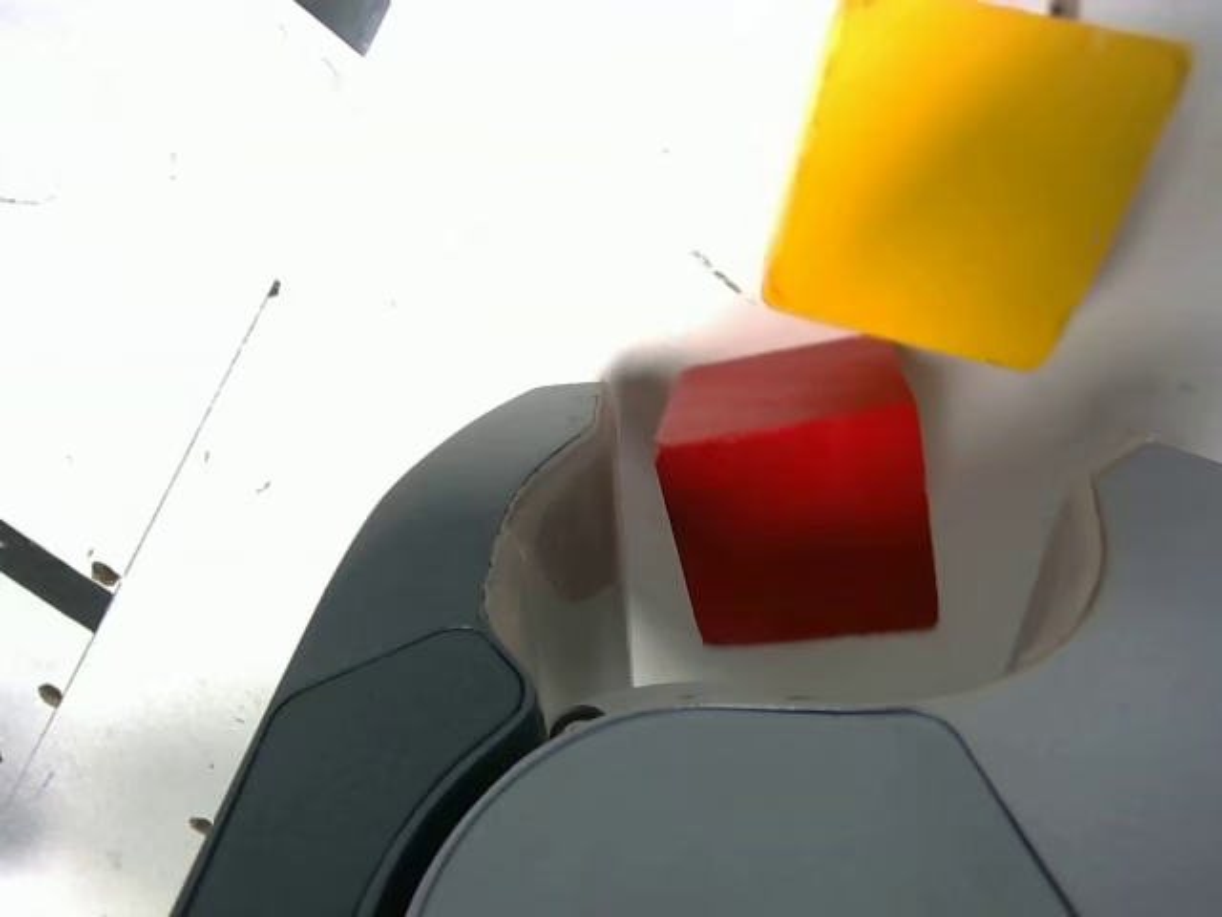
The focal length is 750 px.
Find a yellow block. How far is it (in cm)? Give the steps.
Location: (982, 134)
Edge pixels: (809, 130), (1122, 215)
Size in the image = sqrt((1122 - 809)**2 + (215 - 130)**2) = 324 px
Real size ~ 4.1 cm
Distance = focal length * real size / size in the image = 750 * 4.1 / 324 = 9.5 cm
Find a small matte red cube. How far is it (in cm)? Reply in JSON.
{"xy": [791, 467], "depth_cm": 11.5}
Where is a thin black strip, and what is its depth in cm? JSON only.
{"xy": [27, 562], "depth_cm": 21.8}
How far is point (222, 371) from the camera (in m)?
0.176
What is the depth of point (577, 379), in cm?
15.8
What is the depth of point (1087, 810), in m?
0.052
